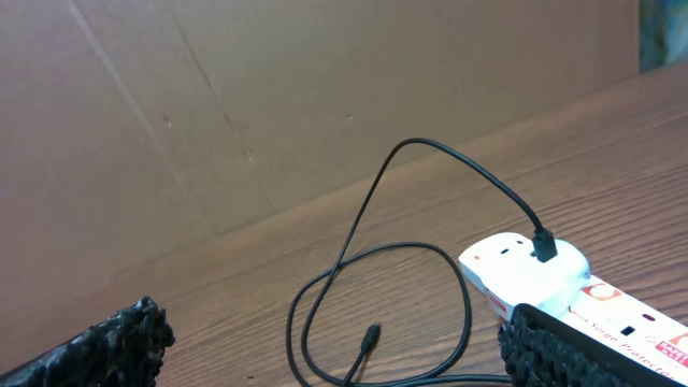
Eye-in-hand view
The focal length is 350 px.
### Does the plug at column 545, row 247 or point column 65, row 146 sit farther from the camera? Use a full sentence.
Of the plug at column 545, row 247 and point column 65, row 146, the more distant from the viewpoint is point column 65, row 146.

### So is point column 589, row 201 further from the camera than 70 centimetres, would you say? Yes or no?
no

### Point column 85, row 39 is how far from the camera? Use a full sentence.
In this image, the depth of point column 85, row 39 is roughly 54.2 centimetres.

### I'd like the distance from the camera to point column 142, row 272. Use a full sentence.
Point column 142, row 272 sits 66.3 centimetres from the camera.

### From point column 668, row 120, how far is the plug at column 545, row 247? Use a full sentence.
The real-world distance between point column 668, row 120 and the plug at column 545, row 247 is approximately 34.6 centimetres.

